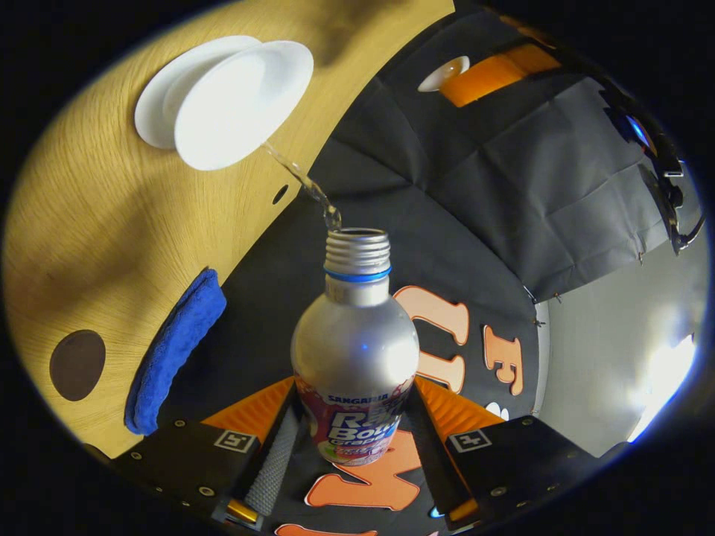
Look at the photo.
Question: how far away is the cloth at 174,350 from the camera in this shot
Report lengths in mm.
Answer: It's roughly 221 mm from the lens.

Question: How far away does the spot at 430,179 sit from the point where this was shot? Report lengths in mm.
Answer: 726 mm or so.

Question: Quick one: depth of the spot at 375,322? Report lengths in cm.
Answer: Around 9.0 cm.

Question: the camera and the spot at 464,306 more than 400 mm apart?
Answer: yes

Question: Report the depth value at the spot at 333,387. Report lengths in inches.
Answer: Maybe 3.3 in.

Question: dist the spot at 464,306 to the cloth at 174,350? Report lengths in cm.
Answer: ~77.2 cm

